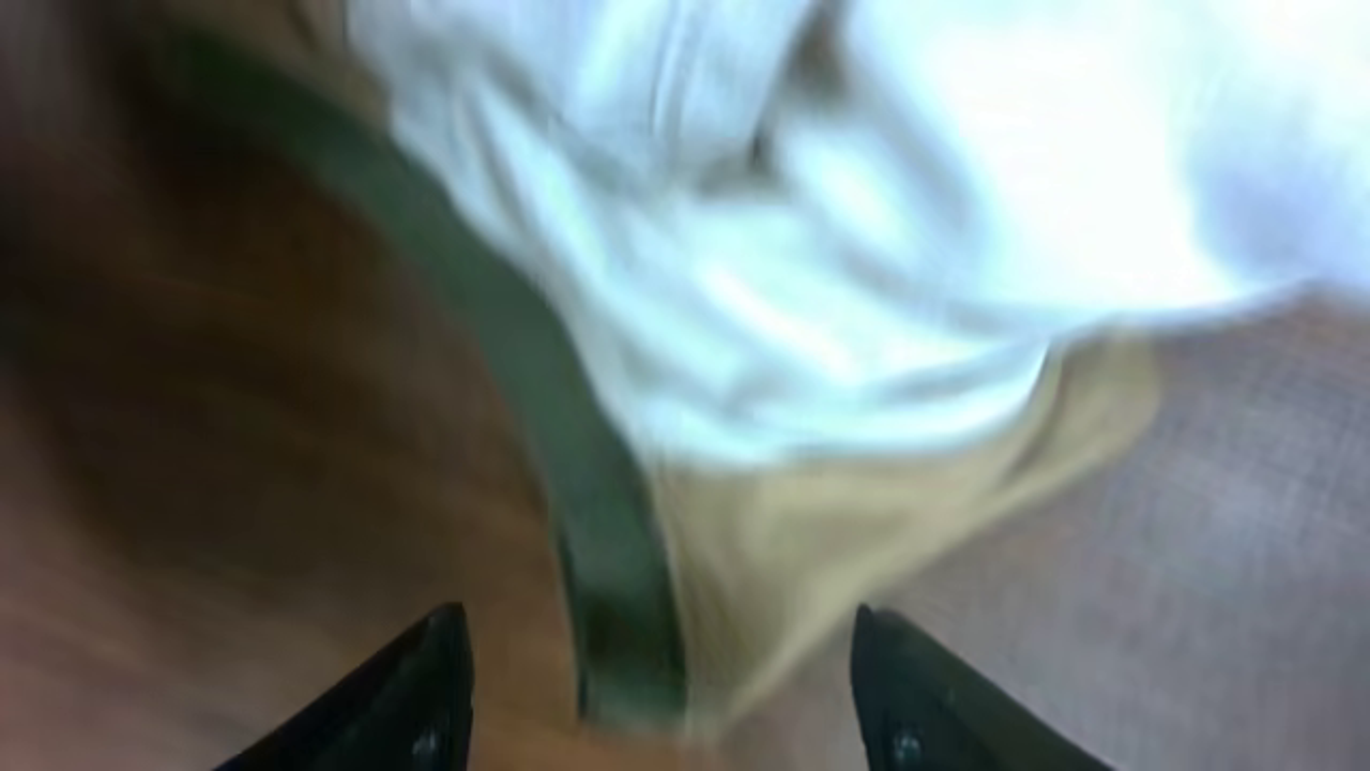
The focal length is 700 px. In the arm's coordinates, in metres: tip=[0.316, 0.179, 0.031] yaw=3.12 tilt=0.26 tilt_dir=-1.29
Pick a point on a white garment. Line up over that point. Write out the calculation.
White garment: at (825, 200)
Where the gripper would land: (697, 521)
Gap right in the image ≈ 0.023 m
Gap up in the image ≈ 0.062 m
Image right, in the arm's axes = (cos(yaw), sin(yaw)) = (cos(3.12), sin(3.12)) = (-1.000, 0.022)
Image up, in the arm's axes = (-sin(yaw), cos(yaw)) = (-0.022, -1.000)
Move = gap right × image right + gap up × image up = 0.023 × (-1.000, 0.022) + 0.062 × (-0.022, -1.000) = (-0.024, -0.061) m
Goal = tip + move = (0.316, 0.179) + (-0.024, -0.061) = (0.292, 0.118) m
Distance to move = √((-0.024)² + (-0.061)²) = 0.066 m
Lined up before the move (within 0.02 m)? 0.066 ≥ 0.02, so no
